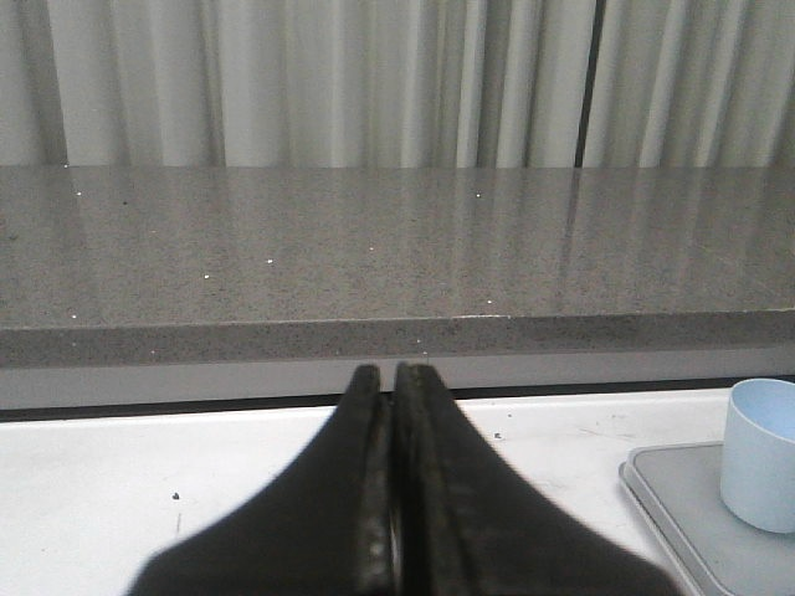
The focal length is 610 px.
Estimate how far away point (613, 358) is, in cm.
62.7
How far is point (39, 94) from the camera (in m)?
1.116
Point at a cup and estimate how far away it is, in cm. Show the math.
Location: (758, 466)
Endpoints: (757, 379), (757, 527)
Size in the image = 527 - 379 = 148 px
Physical size: about 9.9 cm
Depth = focal length * physical size / size in the image = 610 * 9.9 / 148 = 40.8 cm
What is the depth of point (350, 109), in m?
1.179
